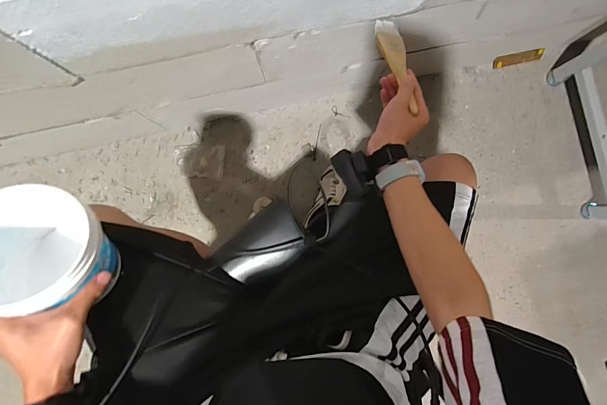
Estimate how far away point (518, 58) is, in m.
1.130
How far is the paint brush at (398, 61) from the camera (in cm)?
53.7
